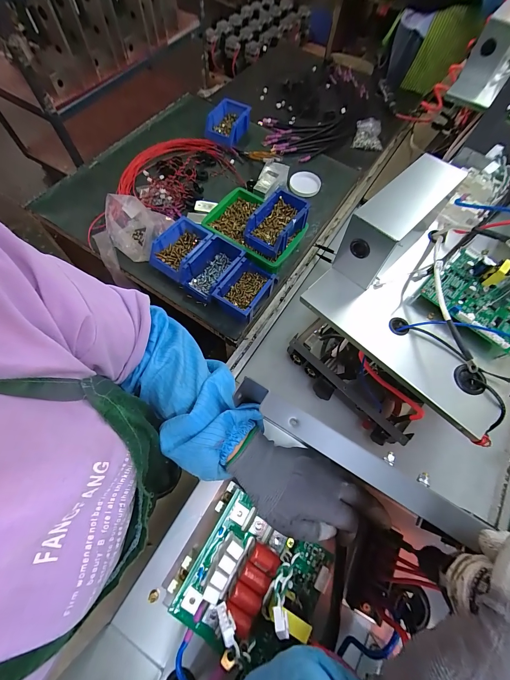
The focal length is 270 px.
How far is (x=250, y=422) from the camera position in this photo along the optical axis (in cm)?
30.0

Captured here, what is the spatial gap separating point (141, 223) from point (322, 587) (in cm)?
82.8

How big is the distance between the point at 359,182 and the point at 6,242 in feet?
3.502

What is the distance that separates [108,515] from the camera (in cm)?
21.5

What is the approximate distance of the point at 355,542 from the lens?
11.91 inches

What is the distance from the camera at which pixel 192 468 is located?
0.908 feet

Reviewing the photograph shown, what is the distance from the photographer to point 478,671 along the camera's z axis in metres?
0.114

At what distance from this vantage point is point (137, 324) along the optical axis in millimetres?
288

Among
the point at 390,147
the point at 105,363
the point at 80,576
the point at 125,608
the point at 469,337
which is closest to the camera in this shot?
the point at 80,576

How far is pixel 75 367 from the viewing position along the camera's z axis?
0.656 feet

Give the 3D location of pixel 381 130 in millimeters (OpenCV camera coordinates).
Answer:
(490, -811, 1053)

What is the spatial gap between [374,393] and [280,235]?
1.371 feet

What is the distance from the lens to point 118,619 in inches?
10.84

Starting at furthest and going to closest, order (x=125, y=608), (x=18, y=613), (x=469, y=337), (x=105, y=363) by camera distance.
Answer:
1. (x=469, y=337)
2. (x=125, y=608)
3. (x=105, y=363)
4. (x=18, y=613)

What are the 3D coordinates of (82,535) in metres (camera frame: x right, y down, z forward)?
(-0.123, 0.140, 0.194)

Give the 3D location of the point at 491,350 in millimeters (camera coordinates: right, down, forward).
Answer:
(342, 16, 392)

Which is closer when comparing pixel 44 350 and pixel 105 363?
pixel 44 350

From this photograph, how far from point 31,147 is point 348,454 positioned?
2.436m

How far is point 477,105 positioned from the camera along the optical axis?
687 mm

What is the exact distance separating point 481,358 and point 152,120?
1.256m

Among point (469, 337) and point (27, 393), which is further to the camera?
point (469, 337)

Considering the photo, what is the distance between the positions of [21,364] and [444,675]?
26.9cm

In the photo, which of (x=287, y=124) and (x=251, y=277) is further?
(x=287, y=124)
